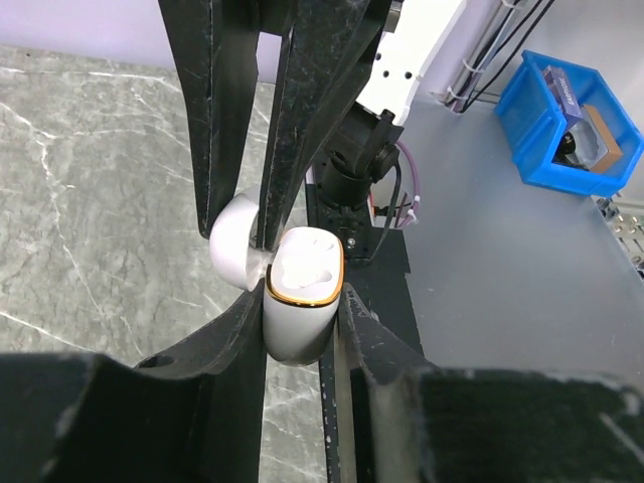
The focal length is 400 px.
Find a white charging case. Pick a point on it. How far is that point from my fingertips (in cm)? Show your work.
Where the fingertips would meet: at (305, 291), depth ≈ 14.9 cm
White charging case: at (305, 274), depth ≈ 11.7 cm
Forward = object depth − fingertip depth = 11.7 − 14.9 = -3.2 cm
Right of the fingertips ≈ 0.1 cm
Down from the fingertips ≈ -0.9 cm
Straight-line distance = √(forward² + right² + down²) = √((-3.2)² + 0.1² + (-0.9)²) = 3.3 cm
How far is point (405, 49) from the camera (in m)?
0.372
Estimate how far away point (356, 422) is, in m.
0.061
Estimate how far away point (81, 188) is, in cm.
45.3
